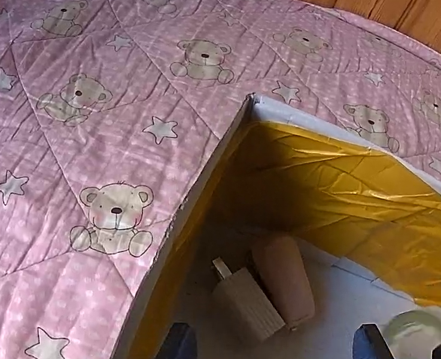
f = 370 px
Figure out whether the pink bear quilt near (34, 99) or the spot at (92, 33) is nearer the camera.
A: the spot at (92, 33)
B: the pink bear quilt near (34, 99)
B: the pink bear quilt near (34, 99)
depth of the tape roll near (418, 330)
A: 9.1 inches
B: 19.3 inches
A: 9.1 inches
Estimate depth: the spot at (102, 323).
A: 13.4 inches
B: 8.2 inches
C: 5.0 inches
B: 8.2 inches
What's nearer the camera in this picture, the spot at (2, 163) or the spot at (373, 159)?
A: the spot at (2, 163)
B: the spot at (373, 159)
B: the spot at (373, 159)
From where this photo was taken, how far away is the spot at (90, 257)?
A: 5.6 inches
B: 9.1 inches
B: 9.1 inches
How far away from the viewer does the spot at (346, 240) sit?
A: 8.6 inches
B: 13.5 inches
A: 8.6 inches
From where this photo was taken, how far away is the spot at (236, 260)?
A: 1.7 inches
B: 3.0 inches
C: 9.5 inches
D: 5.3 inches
C: 9.5 inches
